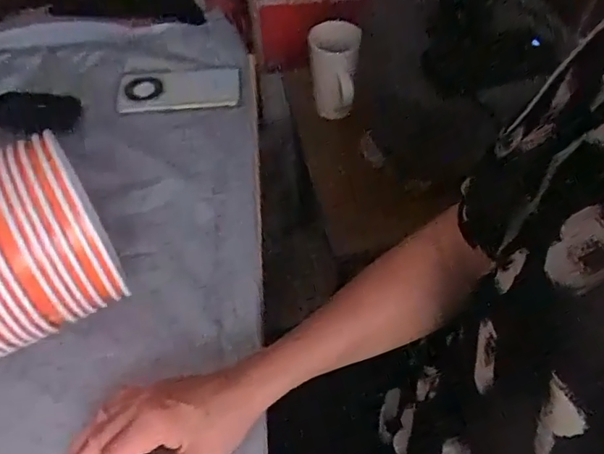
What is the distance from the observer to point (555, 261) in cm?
29.7

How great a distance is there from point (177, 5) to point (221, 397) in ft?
3.43

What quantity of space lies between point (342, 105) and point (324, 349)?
0.58 meters

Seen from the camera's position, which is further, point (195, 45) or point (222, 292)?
point (195, 45)

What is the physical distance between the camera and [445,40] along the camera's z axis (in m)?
0.88

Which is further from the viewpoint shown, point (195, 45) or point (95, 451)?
point (195, 45)

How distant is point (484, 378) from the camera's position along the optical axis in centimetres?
35.5

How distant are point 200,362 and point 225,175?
0.810 feet

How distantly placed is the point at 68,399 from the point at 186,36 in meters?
0.52

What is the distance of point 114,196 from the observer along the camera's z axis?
606 millimetres

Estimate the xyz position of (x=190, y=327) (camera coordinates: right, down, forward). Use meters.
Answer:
(-0.106, 0.096, 0.517)

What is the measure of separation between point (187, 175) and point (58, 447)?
0.31 meters

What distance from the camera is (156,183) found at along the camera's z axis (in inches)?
24.46

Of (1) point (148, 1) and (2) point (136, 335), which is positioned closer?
(2) point (136, 335)

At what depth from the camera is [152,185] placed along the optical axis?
2.030 ft

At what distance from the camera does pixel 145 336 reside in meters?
0.51

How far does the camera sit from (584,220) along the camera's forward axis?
285mm

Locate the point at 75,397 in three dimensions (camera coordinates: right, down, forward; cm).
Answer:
(-19.9, 15.0, 47.6)

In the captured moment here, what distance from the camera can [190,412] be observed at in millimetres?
412

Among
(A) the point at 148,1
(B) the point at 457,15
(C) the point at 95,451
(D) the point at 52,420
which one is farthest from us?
(A) the point at 148,1

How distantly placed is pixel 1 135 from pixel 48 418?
0.40m

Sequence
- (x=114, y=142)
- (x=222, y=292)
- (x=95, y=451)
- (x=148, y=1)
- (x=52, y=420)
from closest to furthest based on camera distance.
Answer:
(x=95, y=451) < (x=52, y=420) < (x=222, y=292) < (x=114, y=142) < (x=148, y=1)

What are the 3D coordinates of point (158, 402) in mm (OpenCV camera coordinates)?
(-111, 136, 418)
